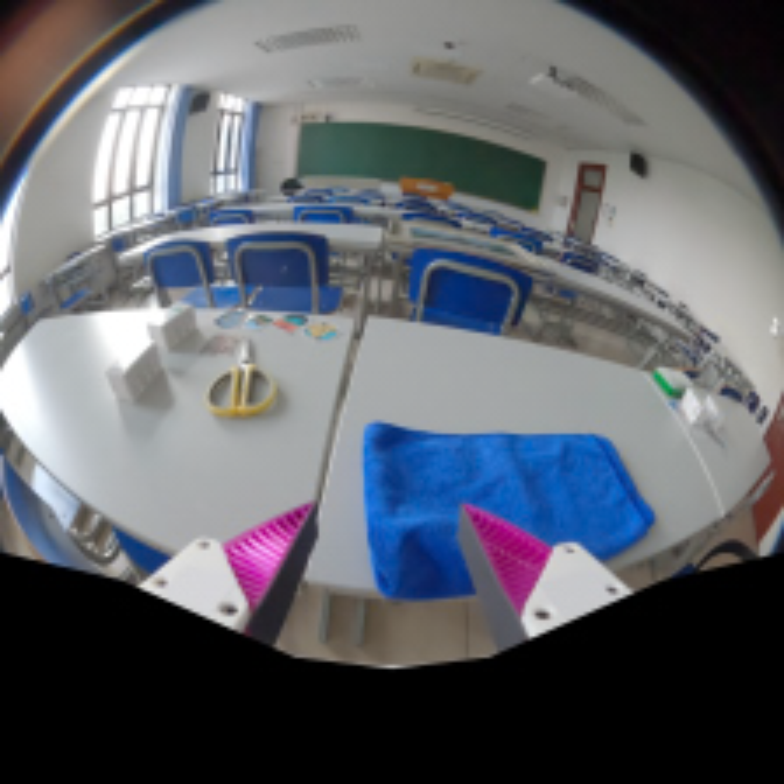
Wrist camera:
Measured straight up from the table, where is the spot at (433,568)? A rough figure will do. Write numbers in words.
two centimetres
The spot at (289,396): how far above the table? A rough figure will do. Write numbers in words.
zero centimetres
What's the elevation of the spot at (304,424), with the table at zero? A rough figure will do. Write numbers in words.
zero centimetres
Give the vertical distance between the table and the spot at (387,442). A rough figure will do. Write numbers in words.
two centimetres
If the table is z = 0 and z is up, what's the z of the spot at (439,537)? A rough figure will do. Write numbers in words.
three centimetres
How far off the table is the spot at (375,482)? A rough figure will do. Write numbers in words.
three centimetres
